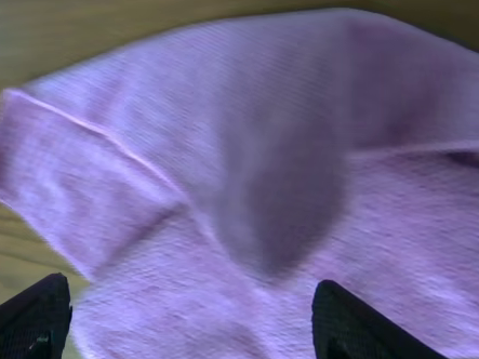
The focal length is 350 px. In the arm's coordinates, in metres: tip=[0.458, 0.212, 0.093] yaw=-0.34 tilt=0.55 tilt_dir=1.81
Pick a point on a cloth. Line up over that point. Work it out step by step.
Cloth: at (266, 155)
Where the gripper would land: (250, 246)
Gap right in the picture ≈ 0.009 m
Gap up in the picture ≈ 0.050 m
Picture right, in the arm's axes = (cos(yaw), sin(yaw)) = (cos(-0.34), sin(-0.34)) = (0.943, -0.333)
Picture up, in the arm's axes = (-sin(yaw), cos(yaw)) = (0.333, 0.943)
Move = gap right · picture right + gap up · picture up = 0.009 · (0.943, -0.333) + 0.050 · (0.333, 0.943) = (0.025, 0.044) m
Target = tip + move = (0.458, 0.212) + (0.025, 0.044) = (0.483, 0.256) m
Distance to move = √(0.025² + 0.044²) = 0.051 m
Lined up before moving (within 0.02 m)? 0.051 ≥ 0.02, so no
